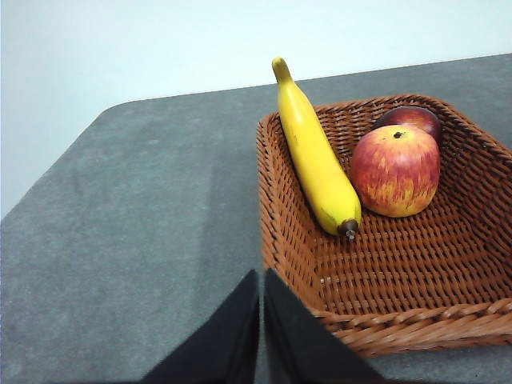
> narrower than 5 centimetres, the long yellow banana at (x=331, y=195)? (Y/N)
Y
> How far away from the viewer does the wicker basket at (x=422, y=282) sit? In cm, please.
25.2 centimetres
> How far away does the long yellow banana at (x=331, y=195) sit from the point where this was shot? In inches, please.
10.9 inches
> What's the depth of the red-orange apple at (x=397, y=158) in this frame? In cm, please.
27.7 centimetres
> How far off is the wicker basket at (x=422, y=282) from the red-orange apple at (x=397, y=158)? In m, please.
0.092 metres
